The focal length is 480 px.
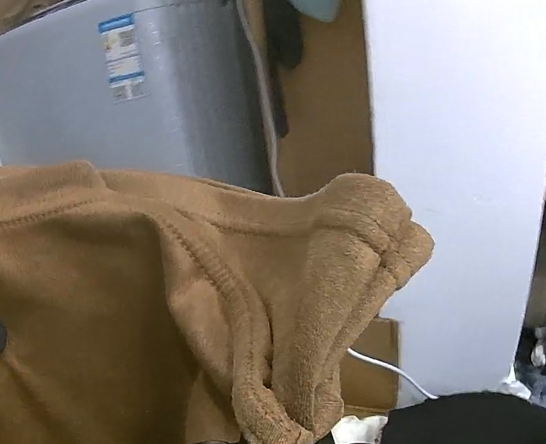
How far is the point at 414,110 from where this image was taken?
1.907ft

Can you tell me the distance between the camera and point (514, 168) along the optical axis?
0.573 m

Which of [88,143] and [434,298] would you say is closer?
[434,298]

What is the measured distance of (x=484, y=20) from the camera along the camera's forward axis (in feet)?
1.648

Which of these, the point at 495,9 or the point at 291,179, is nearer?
the point at 495,9

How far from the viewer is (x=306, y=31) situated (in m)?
0.861

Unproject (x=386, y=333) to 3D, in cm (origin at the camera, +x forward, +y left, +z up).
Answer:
(73.1, -18.0, -17.3)

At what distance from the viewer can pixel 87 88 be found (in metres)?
0.784

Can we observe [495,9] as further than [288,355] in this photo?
Yes

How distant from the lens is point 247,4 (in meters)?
0.883

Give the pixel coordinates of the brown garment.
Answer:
(88, 287)

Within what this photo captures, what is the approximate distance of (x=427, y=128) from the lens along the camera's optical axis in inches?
23.07

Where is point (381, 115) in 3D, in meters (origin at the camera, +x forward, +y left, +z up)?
(0.596, -0.136, 0.139)

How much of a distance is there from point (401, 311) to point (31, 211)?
639 millimetres

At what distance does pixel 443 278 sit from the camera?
2.208ft

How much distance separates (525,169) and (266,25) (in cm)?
54.4

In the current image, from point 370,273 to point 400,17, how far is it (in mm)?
505

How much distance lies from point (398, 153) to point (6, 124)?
771 millimetres
